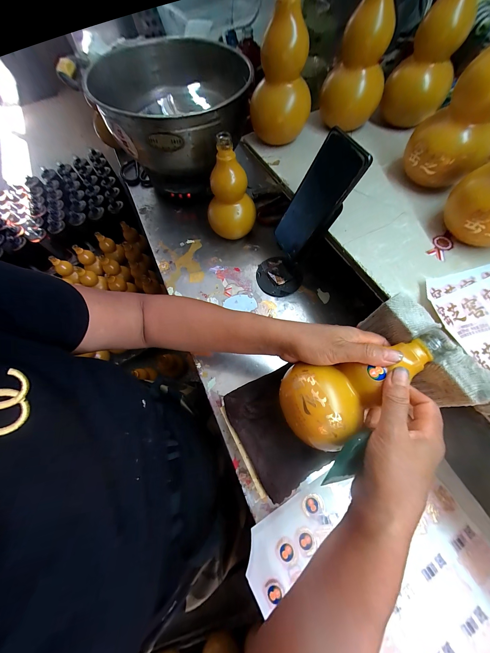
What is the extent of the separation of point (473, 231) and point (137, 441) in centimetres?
45.3

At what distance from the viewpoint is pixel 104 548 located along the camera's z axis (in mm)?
158

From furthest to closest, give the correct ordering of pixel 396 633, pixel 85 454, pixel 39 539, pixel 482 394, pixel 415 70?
pixel 415 70
pixel 396 633
pixel 482 394
pixel 85 454
pixel 39 539

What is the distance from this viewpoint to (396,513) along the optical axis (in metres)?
0.17

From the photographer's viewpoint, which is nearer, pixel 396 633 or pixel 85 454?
pixel 85 454

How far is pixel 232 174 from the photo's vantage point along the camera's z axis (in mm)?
375

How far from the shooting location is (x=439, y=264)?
0.29 metres

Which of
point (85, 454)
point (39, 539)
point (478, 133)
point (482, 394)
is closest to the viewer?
point (39, 539)

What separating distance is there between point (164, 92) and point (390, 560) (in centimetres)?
77.9

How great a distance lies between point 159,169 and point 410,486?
61.3 centimetres

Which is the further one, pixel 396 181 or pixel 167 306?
pixel 396 181

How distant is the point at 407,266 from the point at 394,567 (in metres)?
0.31

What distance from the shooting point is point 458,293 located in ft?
0.89

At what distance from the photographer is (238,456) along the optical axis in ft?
1.05

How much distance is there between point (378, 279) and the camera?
0.29 metres

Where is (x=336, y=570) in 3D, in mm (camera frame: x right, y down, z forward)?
(72, 191, 172)

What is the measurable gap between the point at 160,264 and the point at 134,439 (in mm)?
350

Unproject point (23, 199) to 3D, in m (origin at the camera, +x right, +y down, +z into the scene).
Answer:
(-1.049, -0.602, 1.038)

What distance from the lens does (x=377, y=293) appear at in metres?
0.29

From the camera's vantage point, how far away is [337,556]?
17.8cm

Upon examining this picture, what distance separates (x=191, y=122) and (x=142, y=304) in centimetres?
31.4

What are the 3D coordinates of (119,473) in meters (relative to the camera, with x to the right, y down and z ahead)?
(-0.109, 0.127, 0.189)
